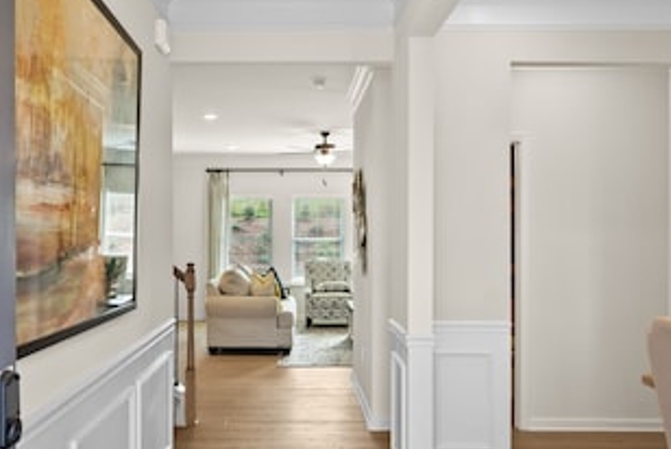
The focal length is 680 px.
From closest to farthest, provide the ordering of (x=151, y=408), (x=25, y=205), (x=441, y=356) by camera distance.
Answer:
1. (x=25, y=205)
2. (x=151, y=408)
3. (x=441, y=356)

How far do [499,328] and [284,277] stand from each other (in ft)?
24.0

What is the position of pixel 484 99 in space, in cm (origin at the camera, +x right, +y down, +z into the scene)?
(80, -69, 386)

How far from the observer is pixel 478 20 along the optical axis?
3.89 metres

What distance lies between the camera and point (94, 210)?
7.21 feet

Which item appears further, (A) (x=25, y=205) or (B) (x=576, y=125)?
(B) (x=576, y=125)

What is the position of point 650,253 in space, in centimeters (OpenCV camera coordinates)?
(207, 20, 473)

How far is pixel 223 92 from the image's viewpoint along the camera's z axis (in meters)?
6.24

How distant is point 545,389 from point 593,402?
32cm

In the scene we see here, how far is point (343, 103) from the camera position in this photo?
6.88m

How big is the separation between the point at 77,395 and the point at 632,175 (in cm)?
401

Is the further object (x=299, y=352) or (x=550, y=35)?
(x=299, y=352)

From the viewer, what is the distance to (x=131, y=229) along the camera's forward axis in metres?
2.75

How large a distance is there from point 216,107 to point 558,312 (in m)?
3.95

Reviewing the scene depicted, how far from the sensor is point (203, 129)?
8.31m

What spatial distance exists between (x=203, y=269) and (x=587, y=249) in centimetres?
700

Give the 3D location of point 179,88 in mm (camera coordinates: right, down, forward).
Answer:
(-1391, -1200, 5952)

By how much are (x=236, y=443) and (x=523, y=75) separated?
3105 mm

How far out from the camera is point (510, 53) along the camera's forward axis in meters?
3.92

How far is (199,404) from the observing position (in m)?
5.32

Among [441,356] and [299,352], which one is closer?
[441,356]

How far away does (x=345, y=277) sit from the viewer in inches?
403

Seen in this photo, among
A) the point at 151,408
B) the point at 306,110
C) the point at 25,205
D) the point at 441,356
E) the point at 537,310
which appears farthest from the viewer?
the point at 306,110
